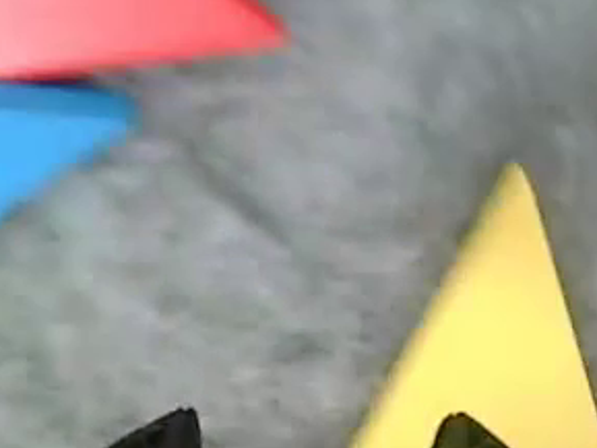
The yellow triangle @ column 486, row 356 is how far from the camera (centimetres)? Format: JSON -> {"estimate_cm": 17.1}
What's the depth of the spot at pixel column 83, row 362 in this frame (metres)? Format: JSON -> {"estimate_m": 0.177}
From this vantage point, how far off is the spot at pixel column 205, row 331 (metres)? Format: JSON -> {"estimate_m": 0.174}
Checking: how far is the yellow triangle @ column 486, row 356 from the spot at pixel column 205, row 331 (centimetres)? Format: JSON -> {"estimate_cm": 5.2}
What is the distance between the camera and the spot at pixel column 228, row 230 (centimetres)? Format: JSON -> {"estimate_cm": 16.5}
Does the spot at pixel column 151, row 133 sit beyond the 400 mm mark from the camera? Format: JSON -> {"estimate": false}
